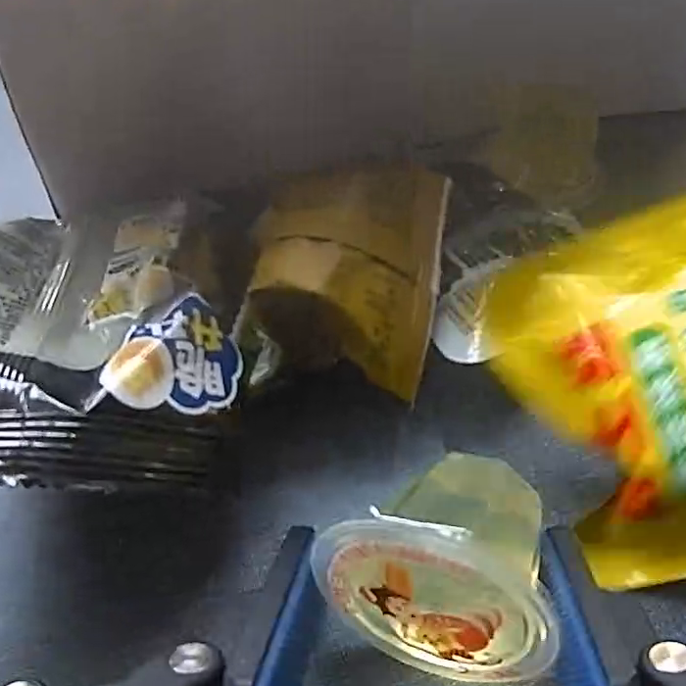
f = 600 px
If the small silver packet at (493, 257) and the brown packet at (344, 277) are sorted by x with reverse=False, which ends up last, the small silver packet at (493, 257) or the brown packet at (344, 277)?
The small silver packet
Suppose a tracker confused the two and placed the brown packet at (344, 277) at the small silver packet at (493, 257)'s location. In the image, is its error toward the right or left?
Right
